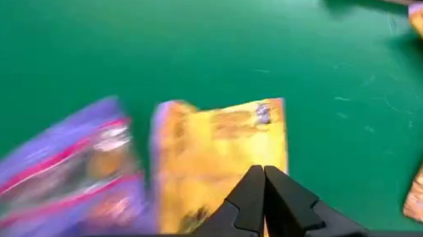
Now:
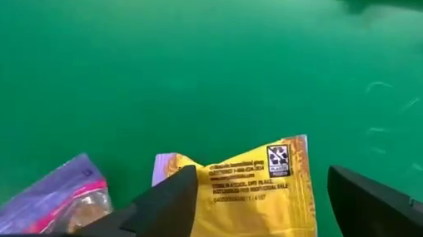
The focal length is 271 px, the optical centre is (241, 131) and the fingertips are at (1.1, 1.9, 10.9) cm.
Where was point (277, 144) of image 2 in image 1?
[261, 102]
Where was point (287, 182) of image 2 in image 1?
[268, 128]
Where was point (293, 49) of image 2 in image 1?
[280, 34]
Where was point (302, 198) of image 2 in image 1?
[278, 140]
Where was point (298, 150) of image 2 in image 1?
[277, 107]
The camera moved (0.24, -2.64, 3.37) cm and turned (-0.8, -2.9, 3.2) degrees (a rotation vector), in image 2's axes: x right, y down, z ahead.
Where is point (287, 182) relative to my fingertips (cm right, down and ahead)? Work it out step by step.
In image 1: (268, 128)
Lens distortion: small
Without the rotation = (268, 128) rotated by (0.8, 2.9, -3.2) degrees = (282, 122)
Disparity in y = 122 - 182 = -60 px
Pixels from centre = 122 - 131 = -9 px
Depth = (focal length × move down - pixels from centre × move ahead) / disparity = (271 × (-2.64) - (-9) × 3.37) / (-60) = (-715.44 - (-30.33)) / (-60) = -685.11 / (-60) = 11.4 cm
Right of the camera = (x - centre x) × depth / focal length = (287 - 241) × 11.4 / 271 = 1.9 cm
Down from the camera = (y - centre y) × depth / focal length = (182 - 131) × 11.4 / 271 = 2.1 cm
From the fingertips = (right, down, depth) - fingertips = (1.9, 2.1, 11.4) - (1.1, 1.9, 10.9) = (0.8, 0.2, 0.5) cm
If I closed now, would that point be between the fingertips? yes
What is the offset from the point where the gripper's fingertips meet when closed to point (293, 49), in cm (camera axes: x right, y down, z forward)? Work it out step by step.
In image 1: (280, 34)
Lens distortion: small
Without the rotation = (280, 34) rotated by (0.8, 2.9, -3.2) degrees = (289, 26)
Disparity in y = 26 - 49 = -23 px
Pixels from centre = 26 - 131 = -105 px
Depth = (focal length × move down - pixels from centre × move ahead) / disparity = (271 × (-2.64) - (-105) × 3.37) / (-23) = (-715.44 - (-353.85)) / (-23) = -361.59 / (-23) = 15.7 cm
Right of the camera = (x - centre x) × depth / focal length = (293 - 241) × 15.7 / 271 = 3.0 cm
Down from the camera = (y - centre y) × depth / focal length = (49 - 131) × 15.7 / 271 = -4.8 cm
From the fingertips = (right, down, depth) - fingertips = (3.0, -4.8, 15.7) - (1.1, 1.9, 10.9) = (1.9, -6.7, 4.8) cm
If I closed now, would that point be between the fingertips? no
